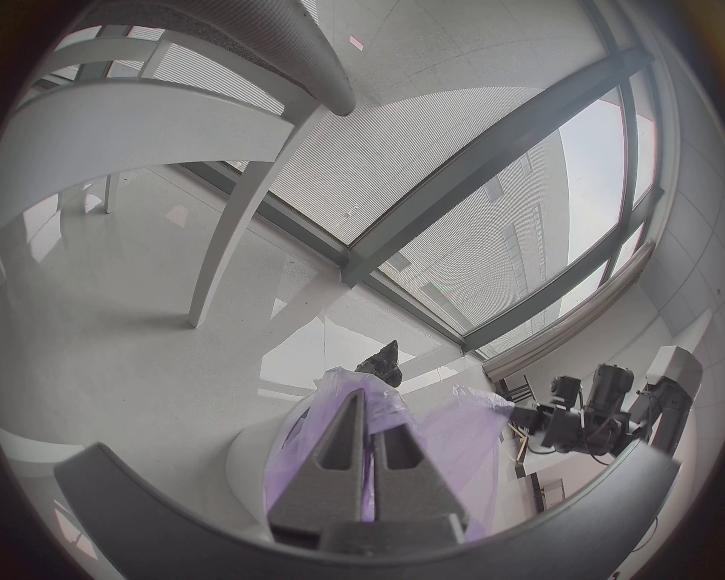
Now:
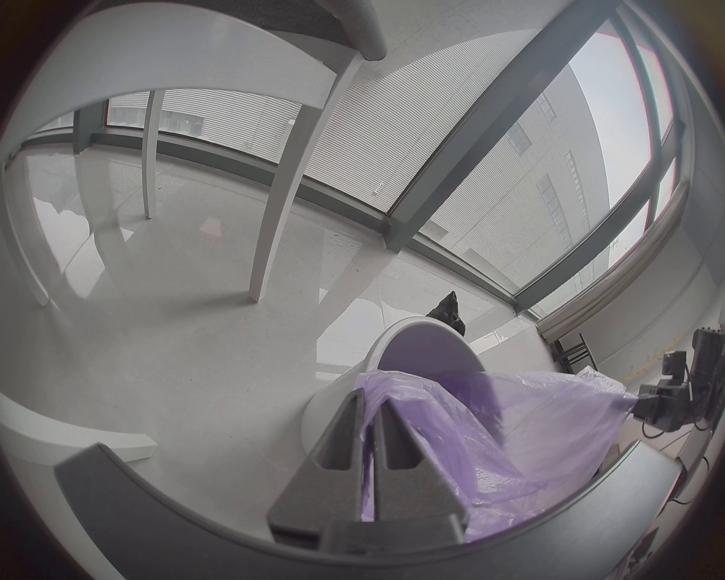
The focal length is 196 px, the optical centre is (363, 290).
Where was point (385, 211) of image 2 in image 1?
[347, 243]
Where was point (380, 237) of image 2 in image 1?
[337, 269]
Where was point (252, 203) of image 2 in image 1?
[210, 213]
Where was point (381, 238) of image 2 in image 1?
[338, 270]
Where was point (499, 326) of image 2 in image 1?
[444, 363]
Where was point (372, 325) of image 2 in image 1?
[312, 362]
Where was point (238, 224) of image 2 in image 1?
[192, 235]
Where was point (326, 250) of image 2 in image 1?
[278, 277]
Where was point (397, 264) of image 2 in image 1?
[349, 299]
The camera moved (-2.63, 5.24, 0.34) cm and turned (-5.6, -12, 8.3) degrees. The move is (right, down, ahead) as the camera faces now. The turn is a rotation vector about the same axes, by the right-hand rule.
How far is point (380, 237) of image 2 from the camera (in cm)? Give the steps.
Match in image 1: (337, 269)
Lens distortion: small
Corrected for the turn = (337, 269) rotated by (5.6, 12, -8.3) degrees = (374, 251)
Parallax in y = 251 - 237 = 14 px
Pixels from centre = 251 - 290 = -39 px
Depth = (focal length * move down - pixels from centre * move ahead) / parallax = (196 * 5.24 - (-39) * 0.34) / 14 = (1027.04 - (-13.26)) / 14 = 1040.3 / 14 = 74.3 cm
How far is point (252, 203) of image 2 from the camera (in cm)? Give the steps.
Match in image 1: (210, 213)
Lens distortion: too large to triangulate
Depth by eye ~ 48.6 cm
